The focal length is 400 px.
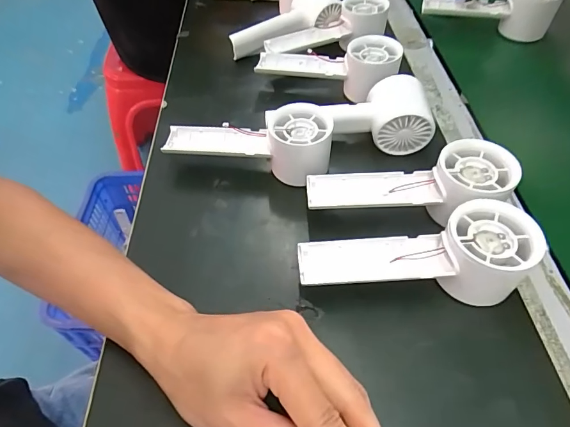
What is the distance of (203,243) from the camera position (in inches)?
13.33

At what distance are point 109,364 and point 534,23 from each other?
0.61m

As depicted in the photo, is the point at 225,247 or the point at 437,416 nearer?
the point at 437,416

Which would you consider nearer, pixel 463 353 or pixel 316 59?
pixel 463 353

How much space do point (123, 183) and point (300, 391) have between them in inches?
37.04

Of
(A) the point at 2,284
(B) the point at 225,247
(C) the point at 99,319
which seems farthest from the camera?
(A) the point at 2,284

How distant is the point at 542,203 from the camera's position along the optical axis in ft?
2.43

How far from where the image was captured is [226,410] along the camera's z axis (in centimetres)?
20.0

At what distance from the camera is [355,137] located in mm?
411

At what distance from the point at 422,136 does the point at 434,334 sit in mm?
180

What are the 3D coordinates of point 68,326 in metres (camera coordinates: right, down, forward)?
(-0.423, 0.220, 0.768)

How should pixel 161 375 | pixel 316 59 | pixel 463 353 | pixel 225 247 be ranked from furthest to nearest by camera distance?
1. pixel 316 59
2. pixel 225 247
3. pixel 463 353
4. pixel 161 375

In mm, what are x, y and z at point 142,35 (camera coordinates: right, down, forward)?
(-285, -356, 761)

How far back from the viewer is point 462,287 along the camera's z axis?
1.006ft

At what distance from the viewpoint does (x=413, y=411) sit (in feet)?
0.88

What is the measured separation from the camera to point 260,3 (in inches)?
23.42

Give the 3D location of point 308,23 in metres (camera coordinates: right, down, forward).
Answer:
(0.029, -0.239, 0.491)

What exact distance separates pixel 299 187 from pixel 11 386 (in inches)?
14.42

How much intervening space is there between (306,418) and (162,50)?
0.76m

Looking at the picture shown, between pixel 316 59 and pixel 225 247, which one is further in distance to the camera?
pixel 316 59

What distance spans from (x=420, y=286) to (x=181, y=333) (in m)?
0.19

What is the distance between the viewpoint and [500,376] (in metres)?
0.28

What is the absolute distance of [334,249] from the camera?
0.30 meters
